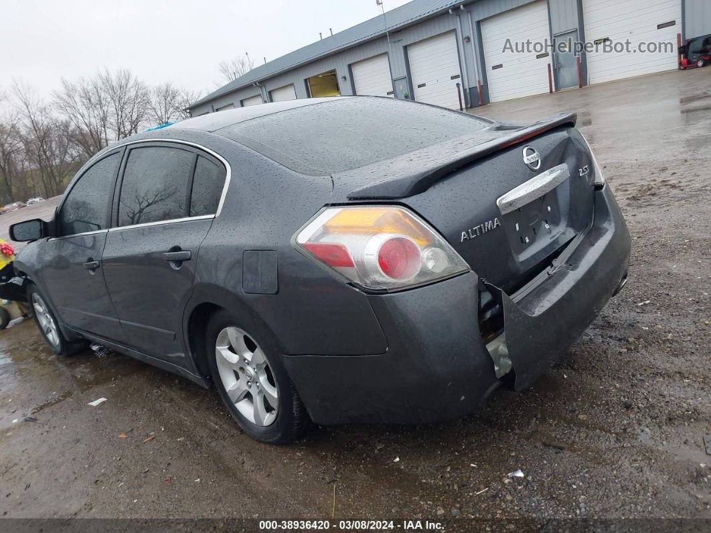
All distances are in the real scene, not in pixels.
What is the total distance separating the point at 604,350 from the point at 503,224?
3.96 ft

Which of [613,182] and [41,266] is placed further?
[613,182]

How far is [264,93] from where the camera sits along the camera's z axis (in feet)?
123

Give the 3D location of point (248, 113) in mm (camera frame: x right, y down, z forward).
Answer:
(-616, -876, 3145)

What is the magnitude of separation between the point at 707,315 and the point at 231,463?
271cm

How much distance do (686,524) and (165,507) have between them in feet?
6.75

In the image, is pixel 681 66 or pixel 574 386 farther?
pixel 681 66

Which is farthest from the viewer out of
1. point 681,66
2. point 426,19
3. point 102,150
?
point 426,19

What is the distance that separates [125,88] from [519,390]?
57.7 m

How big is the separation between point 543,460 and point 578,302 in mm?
659

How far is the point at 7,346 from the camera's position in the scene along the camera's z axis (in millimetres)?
5660

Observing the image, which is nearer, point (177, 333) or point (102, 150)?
point (177, 333)

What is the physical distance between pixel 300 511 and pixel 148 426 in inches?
54.6

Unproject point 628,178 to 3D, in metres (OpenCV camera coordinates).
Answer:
(3.41, -1.09, 6.84)

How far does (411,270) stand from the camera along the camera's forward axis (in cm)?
196

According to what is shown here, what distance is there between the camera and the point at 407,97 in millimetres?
28609

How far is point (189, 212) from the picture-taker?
2.76 meters

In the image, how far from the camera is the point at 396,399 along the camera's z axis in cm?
207

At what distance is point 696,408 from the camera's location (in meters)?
2.33

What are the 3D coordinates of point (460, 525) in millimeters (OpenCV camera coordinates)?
(380, 940, 1988)

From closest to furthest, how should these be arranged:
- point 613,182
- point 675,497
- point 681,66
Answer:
point 675,497
point 613,182
point 681,66

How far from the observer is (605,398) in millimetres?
2537

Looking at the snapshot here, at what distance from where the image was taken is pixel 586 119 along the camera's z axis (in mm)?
13219
